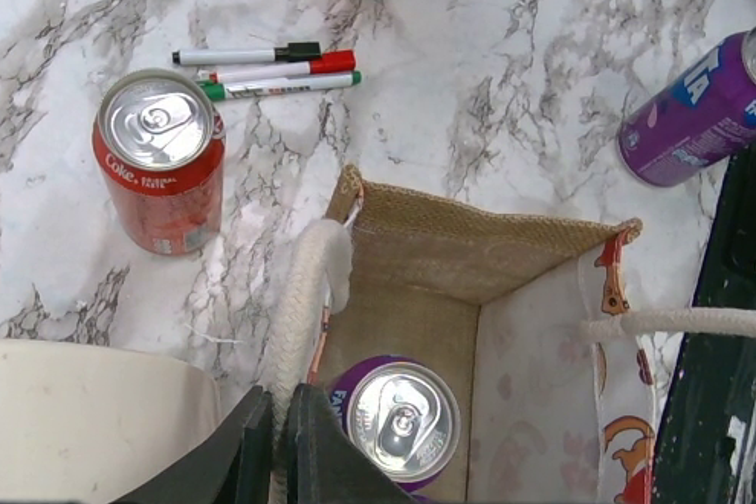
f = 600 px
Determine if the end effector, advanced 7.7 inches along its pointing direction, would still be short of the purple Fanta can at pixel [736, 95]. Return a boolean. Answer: True
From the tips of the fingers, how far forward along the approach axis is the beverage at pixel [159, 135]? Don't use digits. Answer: Seven inches.
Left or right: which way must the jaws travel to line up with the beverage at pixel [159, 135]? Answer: Left.
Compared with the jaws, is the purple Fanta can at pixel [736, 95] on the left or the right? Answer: Right.
